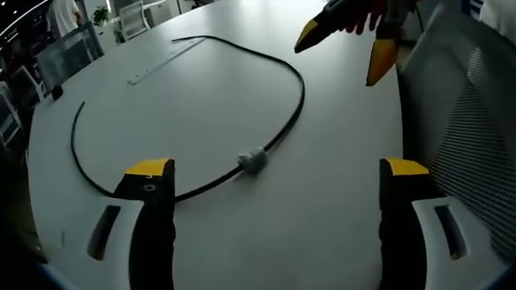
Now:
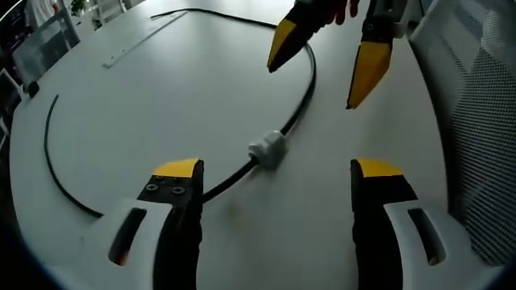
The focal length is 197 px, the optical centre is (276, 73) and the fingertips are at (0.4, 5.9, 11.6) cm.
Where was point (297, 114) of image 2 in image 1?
[281, 134]
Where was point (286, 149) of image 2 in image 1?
[266, 162]
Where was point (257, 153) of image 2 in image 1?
[243, 161]
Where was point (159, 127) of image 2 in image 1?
[176, 138]
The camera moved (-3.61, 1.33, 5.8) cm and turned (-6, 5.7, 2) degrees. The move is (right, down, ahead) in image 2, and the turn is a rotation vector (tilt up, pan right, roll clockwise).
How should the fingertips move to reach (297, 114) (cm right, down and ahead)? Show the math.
Same point in image 1: (281, 134)
Lens distortion: small
Without the rotation = (281, 134) rotated by (6, -5.7, -2) degrees = (263, 112)
Shift in x = 263 - 297 = -34 px
Pixels from centre = 263 - 276 = -13 px
Depth = (focal length * move right - pixels from centre * move ahead) / shift = (197 * (-3.61) - (-13) * 5.8) / (-34) = (-711.17 - (-75.4)) / (-34) = -635.77 / (-34) = 18.7 cm
Right of the camera = (x - centre x) * depth / focal length = (297 - 276) * 18.7 / 197 = 2.0 cm
Down from the camera = (y - centre y) * depth / focal length = (114 - 73) * 18.7 / 197 = 3.9 cm
From the fingertips = (right, down, depth) - fingertips = (2.0, 3.9, 18.7) - (0.4, 5.9, 11.6) = (1.6, -2.0, 7.1) cm
Would closing now pinch that exact spot? no
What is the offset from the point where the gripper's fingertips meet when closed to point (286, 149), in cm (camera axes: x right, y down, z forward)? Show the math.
Same point in image 1: (266, 162)
Lens distortion: small
Without the rotation = (266, 162) rotated by (6, -5.7, -2) degrees = (250, 139)
Shift in x = 250 - 286 = -36 px
Pixels from centre = 250 - 276 = -26 px
Depth = (focal length * move right - pixels from centre * move ahead) / shift = (197 * (-3.61) - (-26) * 5.8) / (-36) = (-711.17 - (-150.8)) / (-36) = -560.37 / (-36) = 15.6 cm
Right of the camera ~ 0.8 cm
Down from the camera ~ 6.4 cm
From the fingertips = (right, down, depth) - fingertips = (0.8, 6.4, 15.6) - (0.4, 5.9, 11.6) = (0.4, 0.5, 4.0) cm
Would closing now pinch that exact spot? no
